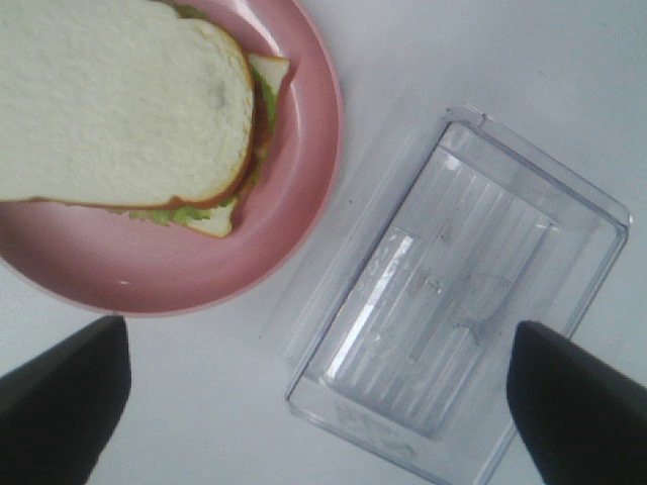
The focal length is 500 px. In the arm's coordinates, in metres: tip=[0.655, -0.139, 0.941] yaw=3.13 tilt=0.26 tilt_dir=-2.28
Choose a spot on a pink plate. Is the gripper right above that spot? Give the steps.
Pink plate: pixel (102, 260)
Spot straight below the gripper: (263, 222)
Error right in the image ≈ -0.092 m
Error up in the image ≈ -0.020 m
Image right, in the arm's axes = (cos(yaw), sin(yaw)) = (cos(3.13), sin(3.13)) = (-1.000, 0.012)
Image up, in the arm's axes = (-sin(yaw), cos(yaw)) = (-0.012, -1.000)
Move = error right * image right + error up * image up = -0.092 * (-1.000, 0.012) + (-0.020) * (-0.012, -1.000) = (0.092, 0.019) m
Goal = tip + move = (0.655, -0.139) + (0.092, 0.019) = (0.747, -0.120) m
Length of the move = sqrt(0.092^2 + 0.019^2) = 0.094 m
Lined up (within 0.02 m)? 0.094 >= 0.02, so no
